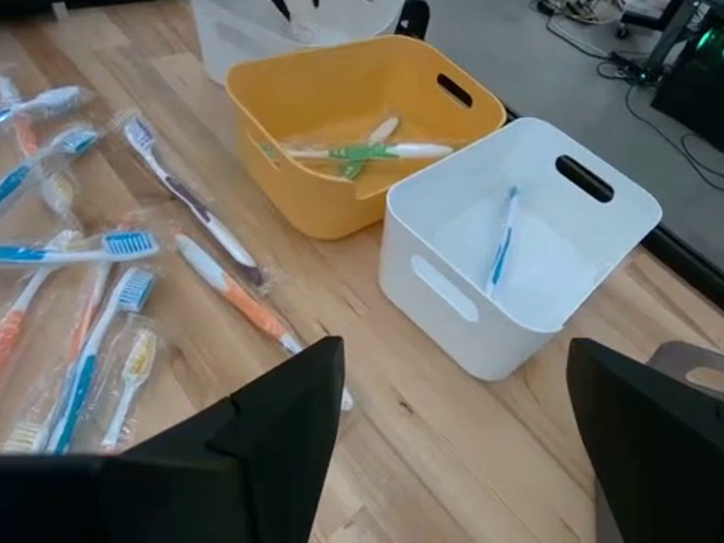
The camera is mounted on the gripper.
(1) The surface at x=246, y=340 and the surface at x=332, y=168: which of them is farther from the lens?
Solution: the surface at x=332, y=168
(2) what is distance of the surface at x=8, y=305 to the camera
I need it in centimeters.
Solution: 31.2 cm
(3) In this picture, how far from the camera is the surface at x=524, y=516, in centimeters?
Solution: 27.9 cm
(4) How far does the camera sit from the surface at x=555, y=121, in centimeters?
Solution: 222.5 cm
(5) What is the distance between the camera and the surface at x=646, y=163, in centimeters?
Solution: 213.9 cm
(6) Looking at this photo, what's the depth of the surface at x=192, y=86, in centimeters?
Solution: 48.0 cm
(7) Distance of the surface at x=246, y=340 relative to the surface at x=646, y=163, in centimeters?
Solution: 234.8 cm
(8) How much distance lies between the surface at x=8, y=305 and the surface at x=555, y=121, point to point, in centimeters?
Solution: 233.4 cm
